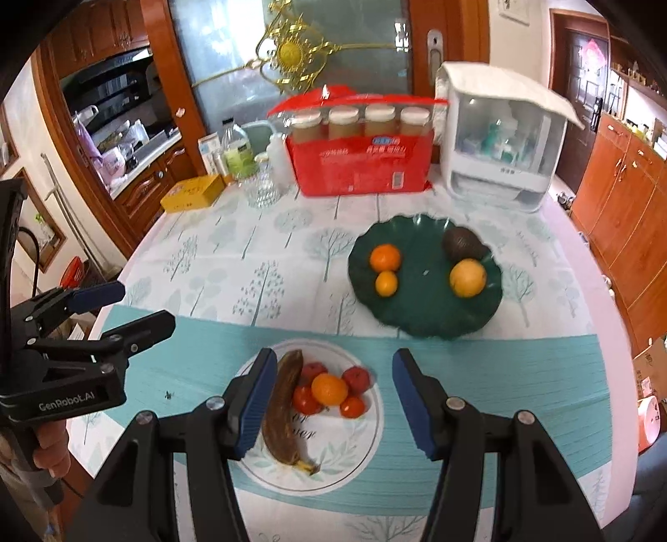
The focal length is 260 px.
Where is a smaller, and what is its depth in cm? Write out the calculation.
Pixel: (387, 284)
Endpoints: (386, 270), (386, 297)
Size in the image = 297 − 270 = 27 px
Physical size ≈ 3.7 cm
Depth = focal length × physical size ÷ size in the image = 260 × 3.7 ÷ 27 = 35.6 cm
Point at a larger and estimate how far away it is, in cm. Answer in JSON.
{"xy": [386, 257], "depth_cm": 36.1}
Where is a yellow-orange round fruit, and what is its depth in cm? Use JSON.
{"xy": [468, 277], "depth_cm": 31.5}
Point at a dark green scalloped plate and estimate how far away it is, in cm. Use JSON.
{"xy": [421, 309], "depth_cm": 33.9}
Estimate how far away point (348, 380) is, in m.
0.273
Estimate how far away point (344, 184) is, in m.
0.500
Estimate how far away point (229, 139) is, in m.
0.535
